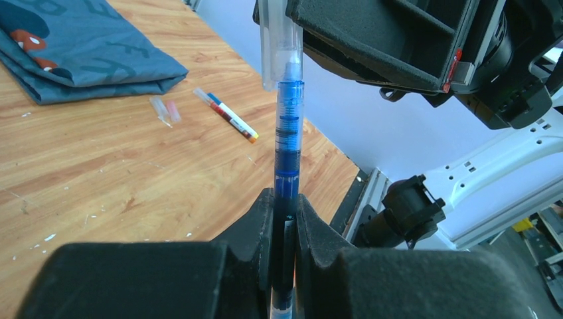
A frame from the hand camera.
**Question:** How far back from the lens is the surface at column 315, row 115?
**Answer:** It's 820 millimetres away.

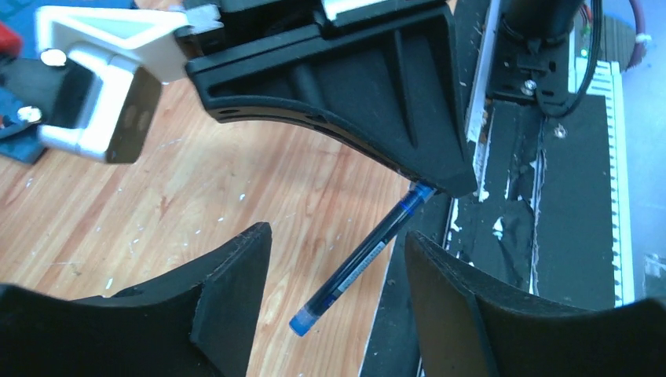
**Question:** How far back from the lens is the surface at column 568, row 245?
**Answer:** It's 250 millimetres away.

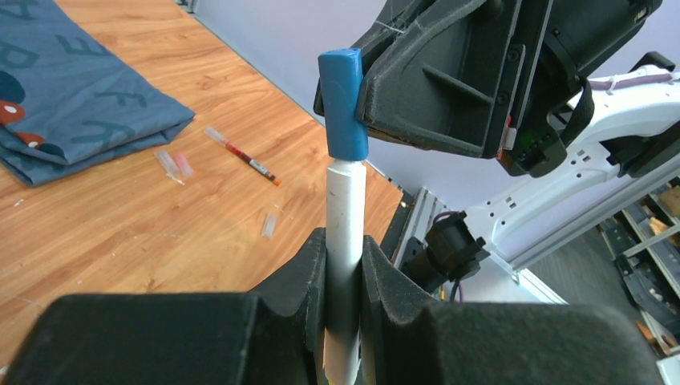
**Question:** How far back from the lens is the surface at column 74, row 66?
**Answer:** It's 441 millimetres away.

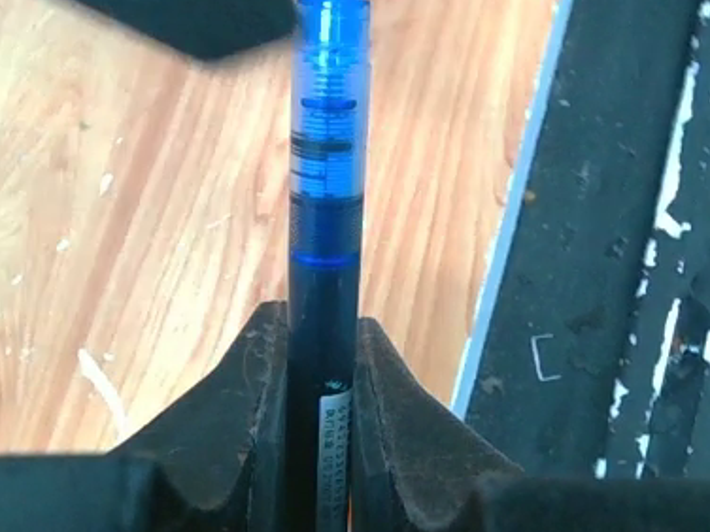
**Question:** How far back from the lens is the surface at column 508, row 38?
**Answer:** It's 242 millimetres away.

